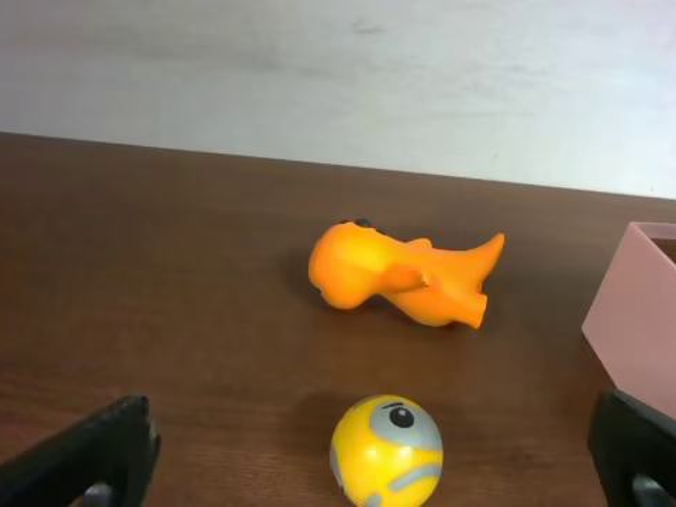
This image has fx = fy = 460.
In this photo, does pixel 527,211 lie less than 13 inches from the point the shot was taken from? No.
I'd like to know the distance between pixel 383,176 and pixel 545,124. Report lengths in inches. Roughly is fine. 9 inches.
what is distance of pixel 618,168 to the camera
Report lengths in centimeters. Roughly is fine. 58 centimeters.
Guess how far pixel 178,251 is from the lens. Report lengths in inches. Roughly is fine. 17 inches.
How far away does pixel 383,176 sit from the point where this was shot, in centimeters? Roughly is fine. 60 centimeters.
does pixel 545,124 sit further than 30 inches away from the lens No.
